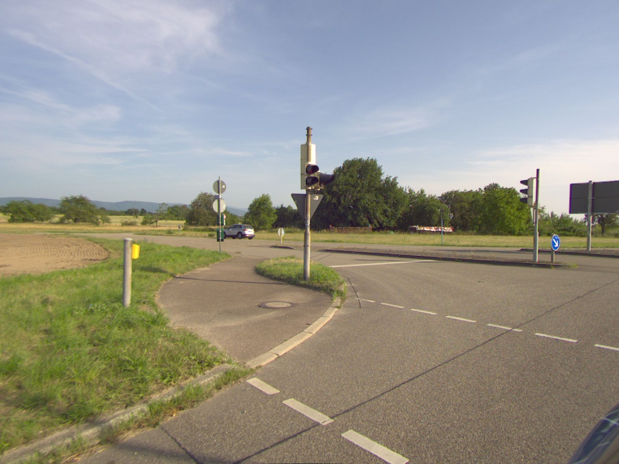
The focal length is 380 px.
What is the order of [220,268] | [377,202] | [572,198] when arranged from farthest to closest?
[377,202] > [572,198] > [220,268]

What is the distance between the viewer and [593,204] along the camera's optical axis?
2204 centimetres

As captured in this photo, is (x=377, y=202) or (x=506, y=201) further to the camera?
(x=377, y=202)

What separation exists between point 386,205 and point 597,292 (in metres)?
69.6

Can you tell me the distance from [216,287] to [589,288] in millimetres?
8966

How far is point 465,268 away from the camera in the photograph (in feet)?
45.3

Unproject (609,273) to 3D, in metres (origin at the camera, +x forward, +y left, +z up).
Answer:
(12.24, -9.48, -1.28)

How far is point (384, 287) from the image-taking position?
30.9 feet

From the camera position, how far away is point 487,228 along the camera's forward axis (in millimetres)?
67551

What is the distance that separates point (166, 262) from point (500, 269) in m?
11.2

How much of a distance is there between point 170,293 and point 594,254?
21.5 meters

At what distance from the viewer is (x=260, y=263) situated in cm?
1316

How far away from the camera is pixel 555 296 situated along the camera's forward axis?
838cm

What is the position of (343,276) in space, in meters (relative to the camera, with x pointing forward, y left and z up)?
(10.53, -0.93, -1.17)

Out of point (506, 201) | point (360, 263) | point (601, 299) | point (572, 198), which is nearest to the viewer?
point (601, 299)

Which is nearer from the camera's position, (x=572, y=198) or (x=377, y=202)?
(x=572, y=198)

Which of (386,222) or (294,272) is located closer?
(294,272)

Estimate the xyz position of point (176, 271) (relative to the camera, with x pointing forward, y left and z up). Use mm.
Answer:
(11118, 3871, -1101)

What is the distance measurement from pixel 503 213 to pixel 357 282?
6531cm

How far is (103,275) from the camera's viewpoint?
360 inches

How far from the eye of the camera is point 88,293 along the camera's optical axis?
6517 millimetres

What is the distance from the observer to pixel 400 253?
1972 cm

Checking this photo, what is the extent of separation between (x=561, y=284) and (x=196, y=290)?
9.09 meters
